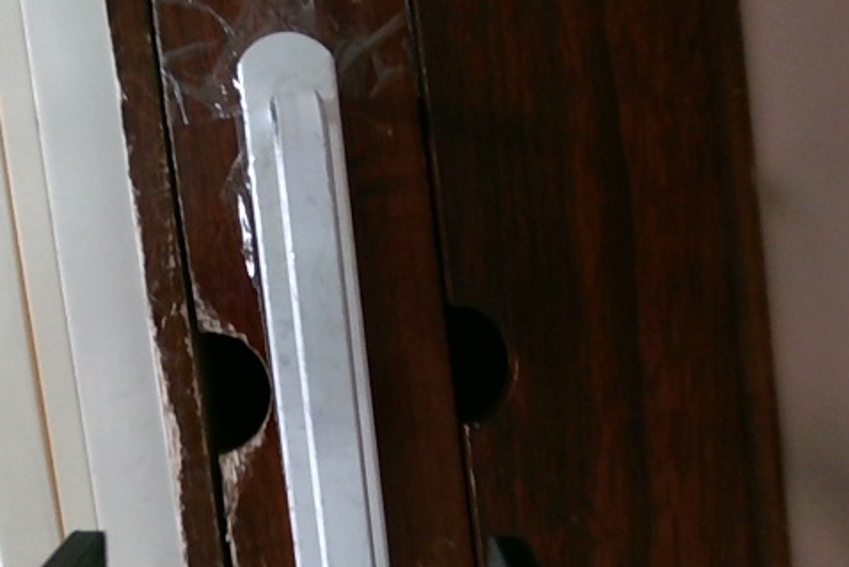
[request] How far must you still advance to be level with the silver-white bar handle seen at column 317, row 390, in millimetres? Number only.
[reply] 49
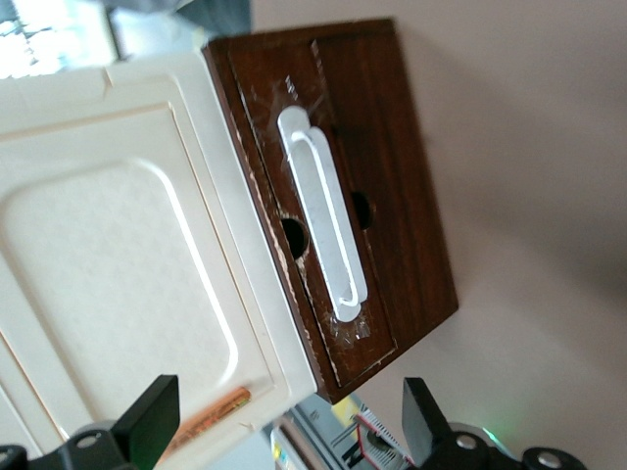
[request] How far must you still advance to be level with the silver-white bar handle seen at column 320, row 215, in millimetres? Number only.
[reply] 193
